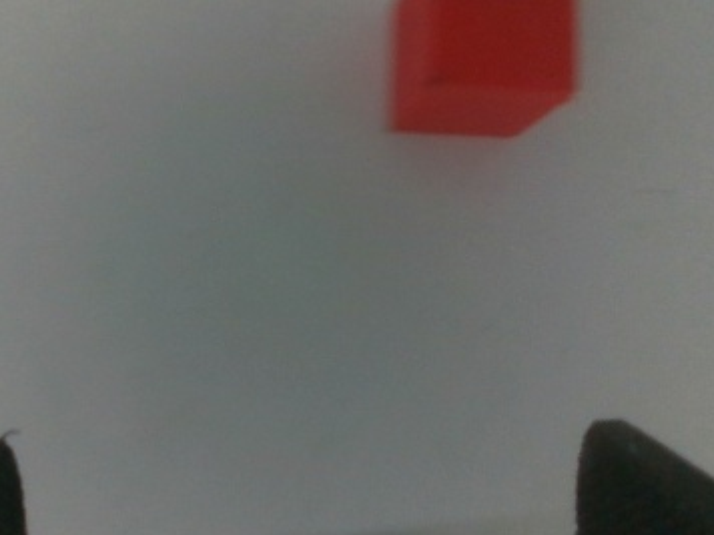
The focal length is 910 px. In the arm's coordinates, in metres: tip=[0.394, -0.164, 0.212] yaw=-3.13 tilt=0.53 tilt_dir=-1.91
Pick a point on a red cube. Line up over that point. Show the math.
Red cube: pixel (484, 45)
Where the gripper would land: (177, 430)
Offset right in the image ≈ 0.095 m
Offset up in the image ≈ 0.121 m
Image right, in the arm's axes = (cos(yaw), sin(yaw)) = (cos(-3.13), sin(-3.13)) = (-1.000, -0.012)
Image up, in the arm's axes = (-sin(yaw), cos(yaw)) = (0.012, -1.000)
Move = offset right * image right + offset up * image up = 0.095 * (-1.000, -0.012) + 0.121 * (0.012, -1.000) = (-0.094, -0.122) m
New position = tip + move = (0.394, -0.164) + (-0.094, -0.122) = (0.300, -0.286) m
Distance to move = sqrt((-0.094)^2 + (-0.122)^2) = 0.154 m
Lined up before moving (within 0.02 m)? 0.154 >= 0.02, so no
